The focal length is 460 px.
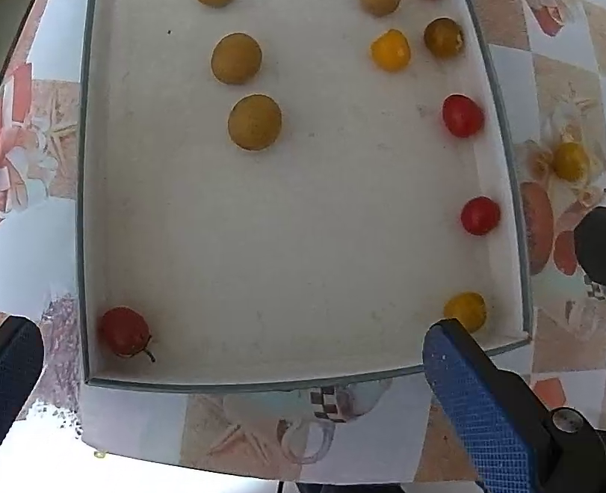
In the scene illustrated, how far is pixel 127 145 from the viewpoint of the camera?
22.4cm

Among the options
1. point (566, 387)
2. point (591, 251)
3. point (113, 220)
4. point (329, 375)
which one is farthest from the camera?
point (566, 387)

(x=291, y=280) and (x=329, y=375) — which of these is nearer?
(x=329, y=375)

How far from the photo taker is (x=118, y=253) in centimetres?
21.9

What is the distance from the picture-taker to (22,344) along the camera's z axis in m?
0.090

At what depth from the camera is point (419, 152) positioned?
0.242 meters

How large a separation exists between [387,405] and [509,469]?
16.4cm

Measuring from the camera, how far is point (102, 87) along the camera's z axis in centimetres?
21.5

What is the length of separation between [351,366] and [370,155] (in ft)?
0.353

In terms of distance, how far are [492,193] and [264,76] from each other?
0.456ft

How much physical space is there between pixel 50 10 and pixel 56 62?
0.137ft

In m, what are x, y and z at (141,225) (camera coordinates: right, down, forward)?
(-0.081, -0.010, 0.222)

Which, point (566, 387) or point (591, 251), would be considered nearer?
point (591, 251)

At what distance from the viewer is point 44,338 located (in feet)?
0.689

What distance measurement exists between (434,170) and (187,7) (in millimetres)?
168

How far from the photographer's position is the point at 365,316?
23.1 centimetres

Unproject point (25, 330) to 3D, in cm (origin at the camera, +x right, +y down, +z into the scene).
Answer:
(-6.3, 2.1, 9.2)

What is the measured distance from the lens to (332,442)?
22.6 centimetres

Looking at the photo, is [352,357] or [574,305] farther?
[574,305]

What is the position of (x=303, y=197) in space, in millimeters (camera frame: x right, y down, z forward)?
(0, -25, 232)

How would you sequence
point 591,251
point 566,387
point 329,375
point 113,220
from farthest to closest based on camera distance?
1. point 566,387
2. point 113,220
3. point 329,375
4. point 591,251

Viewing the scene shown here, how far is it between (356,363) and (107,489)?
0.717 meters

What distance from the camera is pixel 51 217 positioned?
0.705 feet
